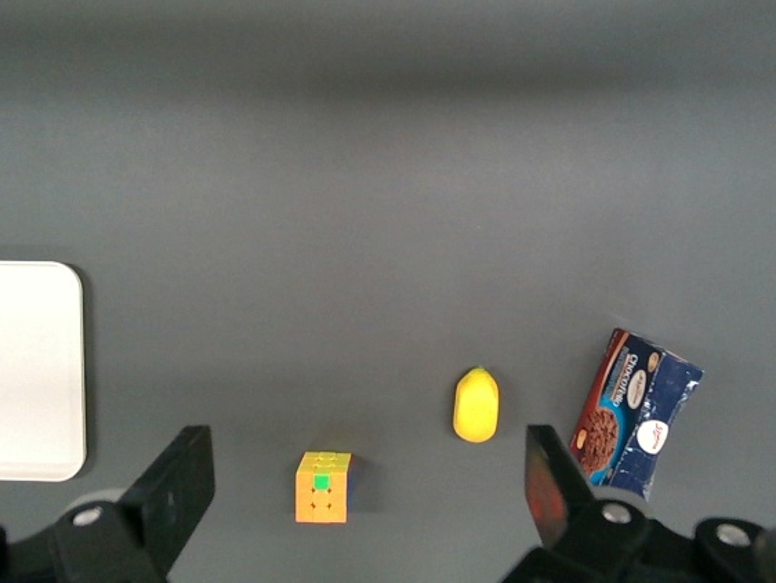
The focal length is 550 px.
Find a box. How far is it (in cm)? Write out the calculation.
Position in the image: (644, 383)
Edge pixels: (587, 396), (668, 433)
Size in the image = sqrt((668 - 587)**2 + (433 - 396)**2) = 89 px
True size ~ 8.8 cm
Depth = focal length * true size / size in the image = 550 * 8.8 / 89 = 54.4 cm
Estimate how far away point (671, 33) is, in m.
0.581
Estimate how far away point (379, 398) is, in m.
0.613
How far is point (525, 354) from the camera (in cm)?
60.5
